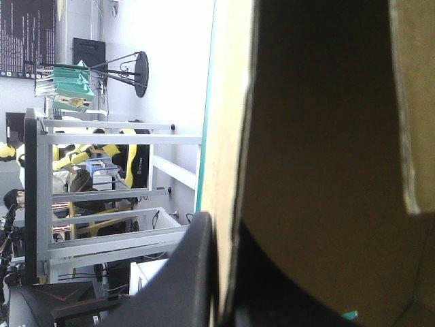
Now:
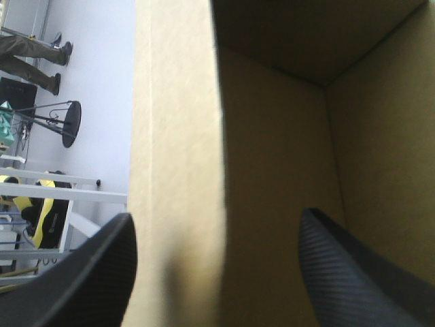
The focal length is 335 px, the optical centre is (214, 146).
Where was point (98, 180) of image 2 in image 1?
[173, 125]
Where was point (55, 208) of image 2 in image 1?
[139, 152]
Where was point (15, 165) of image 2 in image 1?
[99, 117]
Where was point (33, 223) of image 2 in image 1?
[123, 167]
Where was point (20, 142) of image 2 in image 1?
[100, 97]
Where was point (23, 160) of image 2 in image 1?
[105, 113]
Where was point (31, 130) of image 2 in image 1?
[107, 84]
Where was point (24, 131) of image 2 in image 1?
[102, 86]
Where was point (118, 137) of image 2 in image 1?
[185, 81]
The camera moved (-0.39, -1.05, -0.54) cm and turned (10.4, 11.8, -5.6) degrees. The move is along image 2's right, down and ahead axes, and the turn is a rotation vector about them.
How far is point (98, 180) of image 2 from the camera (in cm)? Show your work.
Match in image 1: (173, 125)
Lens distortion: small
Without the rotation = (173, 125) rotated by (-10.4, -11.8, 5.6) degrees = (99, 179)
Shift in x = 99 - 98 = 1 px, too small to triangulate
Depth by eye ≈ 292.5 cm
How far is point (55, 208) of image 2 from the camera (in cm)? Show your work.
Match in image 1: (139, 152)
Lens distortion: small
Without the rotation = (139, 152) rotated by (-10.4, -11.8, 5.6) degrees = (56, 205)
Shift in y = 205 - 208 = -3 px, too small to triangulate
Depth by eye ≈ 323.8 cm
